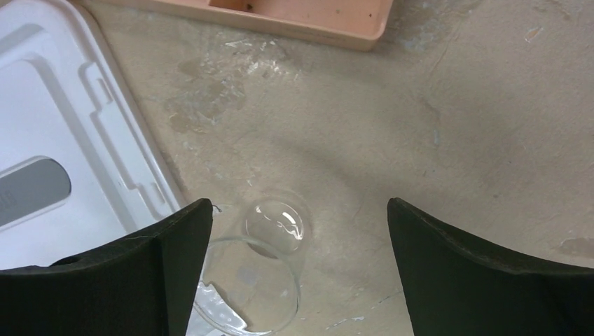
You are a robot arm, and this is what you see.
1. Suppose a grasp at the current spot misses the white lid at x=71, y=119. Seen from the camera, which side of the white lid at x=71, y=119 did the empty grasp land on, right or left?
right
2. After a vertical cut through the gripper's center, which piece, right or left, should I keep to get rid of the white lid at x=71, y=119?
right
